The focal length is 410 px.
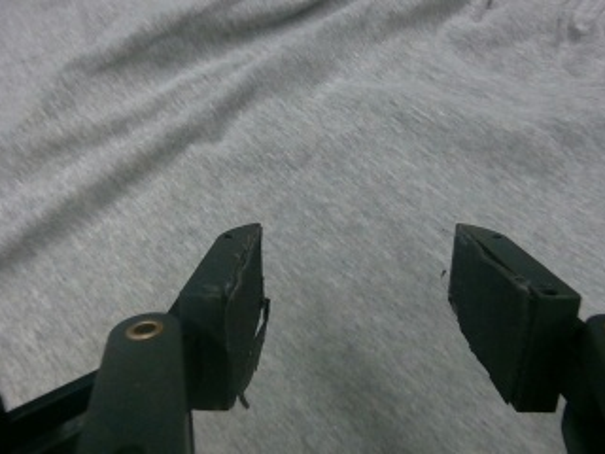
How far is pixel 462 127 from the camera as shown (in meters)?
0.179

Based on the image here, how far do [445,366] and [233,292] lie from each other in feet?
0.313

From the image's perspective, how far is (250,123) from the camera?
19.0 cm

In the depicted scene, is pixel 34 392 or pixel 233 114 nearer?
pixel 34 392

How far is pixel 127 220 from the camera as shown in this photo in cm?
17.3

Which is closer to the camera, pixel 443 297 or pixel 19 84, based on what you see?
pixel 443 297

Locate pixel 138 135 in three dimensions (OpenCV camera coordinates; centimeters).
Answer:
(-7.4, -4.2, 19.0)

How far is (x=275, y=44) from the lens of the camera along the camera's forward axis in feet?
0.718

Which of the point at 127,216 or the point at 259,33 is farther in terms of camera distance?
the point at 259,33

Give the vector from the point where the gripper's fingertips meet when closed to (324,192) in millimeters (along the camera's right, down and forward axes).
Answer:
(-5, -21, 61)

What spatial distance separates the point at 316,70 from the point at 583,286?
153mm

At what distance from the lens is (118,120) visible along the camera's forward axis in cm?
19.7

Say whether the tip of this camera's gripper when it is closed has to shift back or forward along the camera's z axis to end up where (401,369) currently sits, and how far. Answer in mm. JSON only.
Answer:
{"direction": "forward", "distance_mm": 27}

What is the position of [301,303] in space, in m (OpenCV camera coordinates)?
(0.000, 0.028, 0.152)

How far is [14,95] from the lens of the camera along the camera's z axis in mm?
211

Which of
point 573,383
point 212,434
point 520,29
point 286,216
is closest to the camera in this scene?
point 573,383

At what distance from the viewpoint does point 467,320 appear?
87 mm

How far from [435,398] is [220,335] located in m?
0.094

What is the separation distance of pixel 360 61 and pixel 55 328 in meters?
0.183

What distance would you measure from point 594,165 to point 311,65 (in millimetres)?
138

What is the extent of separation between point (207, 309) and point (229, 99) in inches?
5.80

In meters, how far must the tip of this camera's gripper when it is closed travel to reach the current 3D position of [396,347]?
0.050

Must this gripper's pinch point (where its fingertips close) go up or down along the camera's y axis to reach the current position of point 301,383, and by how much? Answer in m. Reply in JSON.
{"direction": "down", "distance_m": 0.047}

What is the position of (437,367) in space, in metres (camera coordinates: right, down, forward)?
(0.046, 0.048, 0.138)

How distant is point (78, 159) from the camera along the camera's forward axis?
18.9cm

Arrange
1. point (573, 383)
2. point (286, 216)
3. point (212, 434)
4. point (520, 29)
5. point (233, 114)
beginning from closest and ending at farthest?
1. point (573, 383)
2. point (212, 434)
3. point (286, 216)
4. point (233, 114)
5. point (520, 29)

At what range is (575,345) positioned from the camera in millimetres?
66
